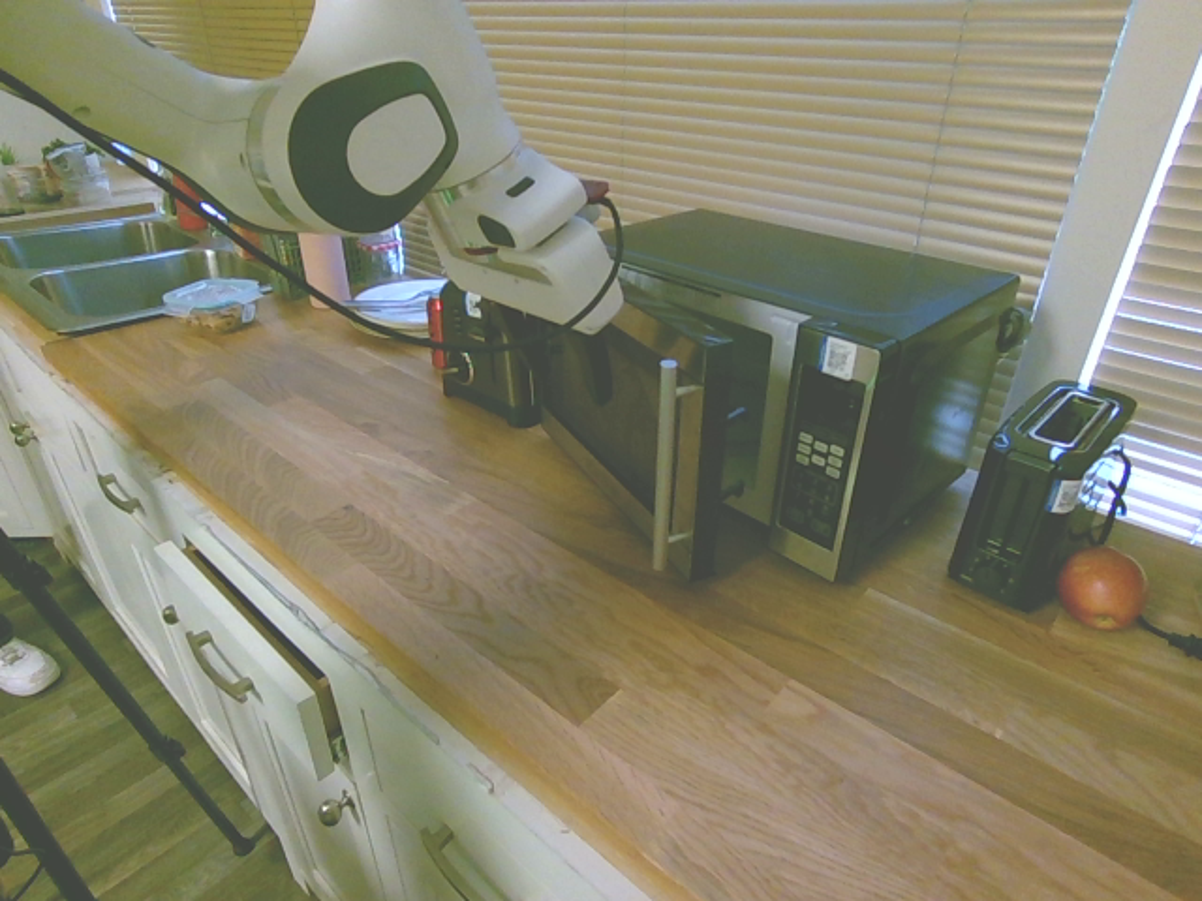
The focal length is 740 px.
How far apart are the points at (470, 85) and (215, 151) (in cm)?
16.5
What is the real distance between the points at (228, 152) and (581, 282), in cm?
23.1
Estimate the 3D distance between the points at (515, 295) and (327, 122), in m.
0.210
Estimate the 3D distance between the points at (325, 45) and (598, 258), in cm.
20.4
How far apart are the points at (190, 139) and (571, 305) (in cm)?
26.1
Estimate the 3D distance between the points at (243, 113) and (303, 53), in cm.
5.2
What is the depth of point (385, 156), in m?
0.425
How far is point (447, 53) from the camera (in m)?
0.453
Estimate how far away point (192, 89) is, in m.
0.457
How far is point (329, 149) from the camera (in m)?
0.405
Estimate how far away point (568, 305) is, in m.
0.533
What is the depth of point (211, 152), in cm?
46.4
